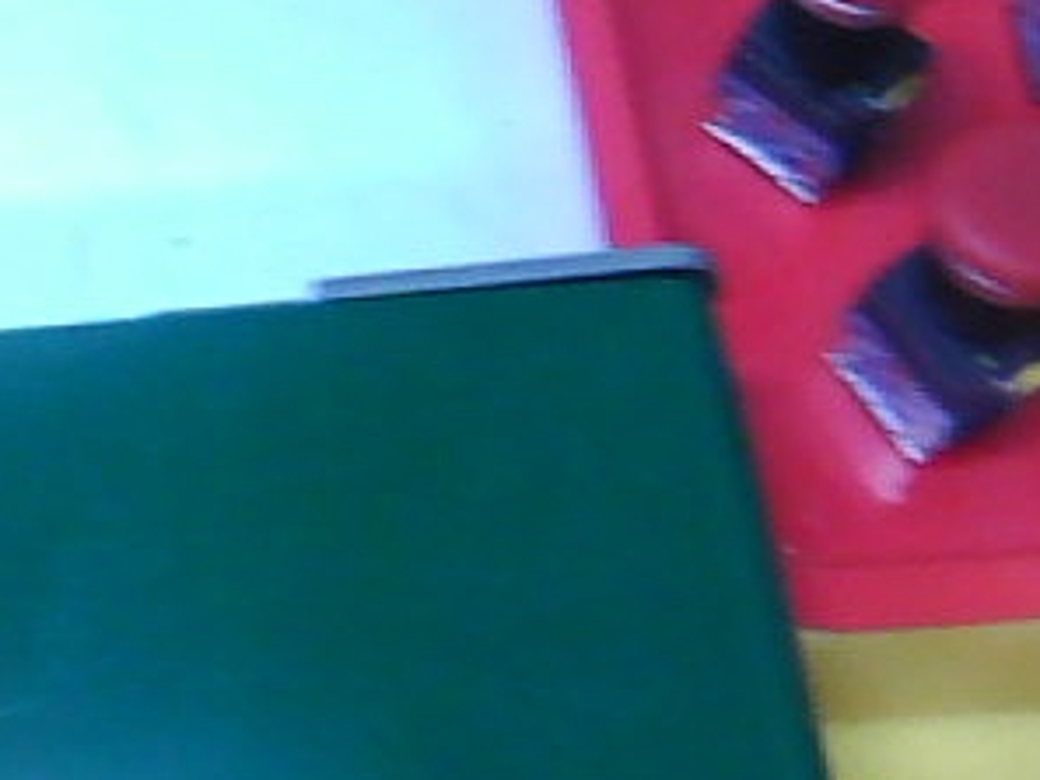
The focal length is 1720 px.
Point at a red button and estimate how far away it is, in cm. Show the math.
Pixel: (1031, 208)
Opposite edges: (1031, 124), (1031, 306)
Apparent size = 306 - 124 = 182 px
Real size ~ 3.7 cm
Depth = focal length * real size / apparent size = 1720 * 3.7 / 182 = 35.0 cm
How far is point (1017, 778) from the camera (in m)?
0.36
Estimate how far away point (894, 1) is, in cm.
35.7
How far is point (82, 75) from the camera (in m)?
0.44
